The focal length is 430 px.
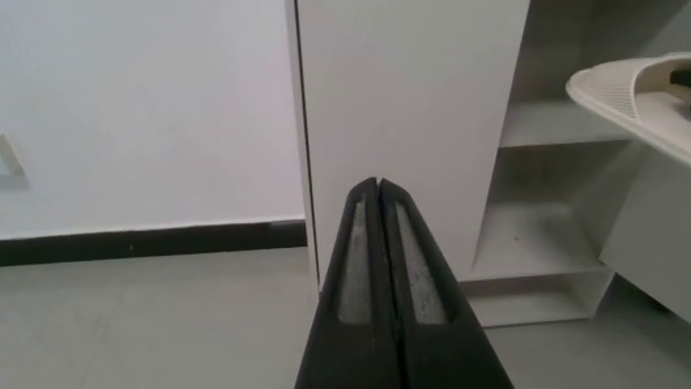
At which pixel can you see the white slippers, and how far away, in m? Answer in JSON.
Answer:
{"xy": [672, 102], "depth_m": 0.320}

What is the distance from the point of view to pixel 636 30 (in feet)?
1.711

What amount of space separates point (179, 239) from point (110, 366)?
0.225m

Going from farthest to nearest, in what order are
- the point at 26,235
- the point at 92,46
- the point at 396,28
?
1. the point at 26,235
2. the point at 92,46
3. the point at 396,28

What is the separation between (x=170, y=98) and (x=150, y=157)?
0.106m

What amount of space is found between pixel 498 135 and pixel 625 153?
22.0 centimetres

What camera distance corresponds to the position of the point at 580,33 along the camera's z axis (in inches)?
24.33

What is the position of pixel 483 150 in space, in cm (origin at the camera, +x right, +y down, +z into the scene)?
(15.0, -4.7, 46.7)

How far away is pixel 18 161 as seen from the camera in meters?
0.651

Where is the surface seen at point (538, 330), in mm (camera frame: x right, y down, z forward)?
(305, 216, 664)

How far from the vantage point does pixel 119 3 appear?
0.559 metres

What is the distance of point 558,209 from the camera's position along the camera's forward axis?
682mm

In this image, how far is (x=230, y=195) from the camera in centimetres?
72.0

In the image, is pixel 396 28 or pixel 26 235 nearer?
pixel 396 28

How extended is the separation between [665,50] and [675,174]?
5.49 inches

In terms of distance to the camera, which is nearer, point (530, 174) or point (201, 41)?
point (201, 41)

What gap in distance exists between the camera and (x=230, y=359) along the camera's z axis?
61.5 cm

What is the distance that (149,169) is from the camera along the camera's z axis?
679 millimetres
